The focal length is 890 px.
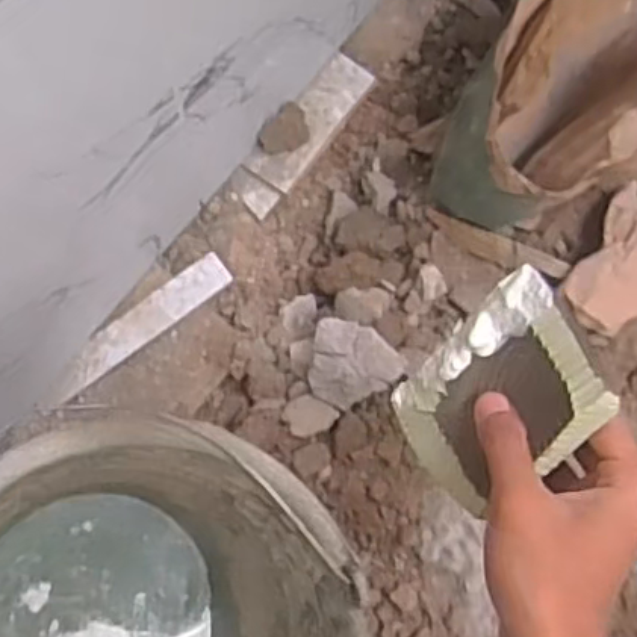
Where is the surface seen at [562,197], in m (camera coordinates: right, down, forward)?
(0.173, -0.085, 0.641)

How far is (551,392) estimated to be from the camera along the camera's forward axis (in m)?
0.449

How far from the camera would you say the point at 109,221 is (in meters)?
0.595

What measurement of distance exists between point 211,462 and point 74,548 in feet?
0.515

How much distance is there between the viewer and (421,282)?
2.343 ft

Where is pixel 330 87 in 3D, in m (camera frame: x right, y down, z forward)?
(0.010, -0.199, 0.784)

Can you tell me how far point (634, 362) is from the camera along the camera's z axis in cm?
69.1

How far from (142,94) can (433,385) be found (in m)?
0.233

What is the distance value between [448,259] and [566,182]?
124mm

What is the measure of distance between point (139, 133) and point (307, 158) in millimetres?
247

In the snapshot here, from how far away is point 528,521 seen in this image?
15.84 inches

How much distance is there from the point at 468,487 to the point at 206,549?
210mm

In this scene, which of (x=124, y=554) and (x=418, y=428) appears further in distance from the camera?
(x=124, y=554)

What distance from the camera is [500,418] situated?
1.477 feet

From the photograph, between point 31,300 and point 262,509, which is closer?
point 262,509

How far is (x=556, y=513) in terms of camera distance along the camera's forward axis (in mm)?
411

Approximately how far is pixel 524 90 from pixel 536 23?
0.216ft

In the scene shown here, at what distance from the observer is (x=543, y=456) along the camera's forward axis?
1.472 feet

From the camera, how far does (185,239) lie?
745 millimetres

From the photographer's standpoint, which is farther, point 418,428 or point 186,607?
point 186,607

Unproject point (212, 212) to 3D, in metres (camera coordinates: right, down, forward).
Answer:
(-0.089, -0.088, 0.755)
